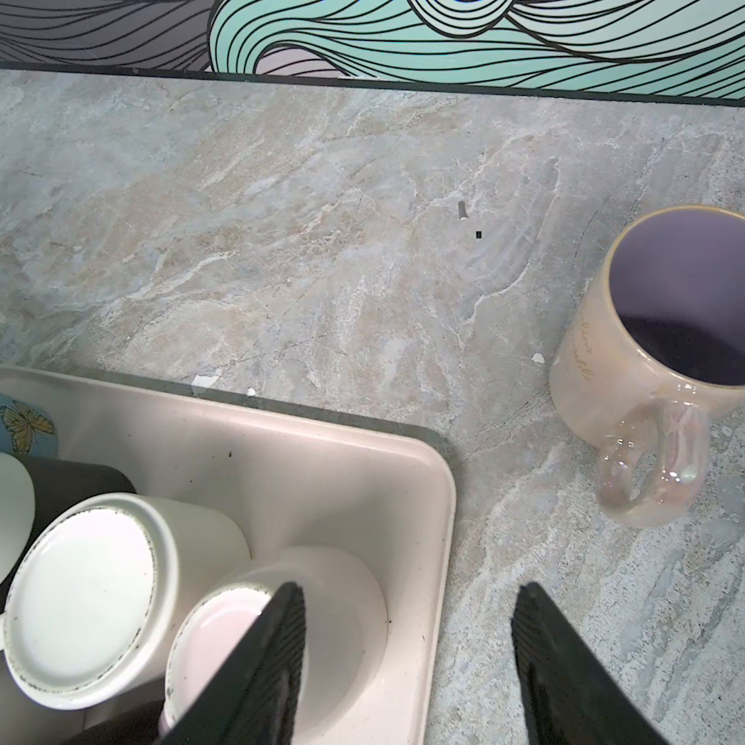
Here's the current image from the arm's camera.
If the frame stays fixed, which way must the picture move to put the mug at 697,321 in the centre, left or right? Left.
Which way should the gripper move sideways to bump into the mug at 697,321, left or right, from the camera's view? Right.
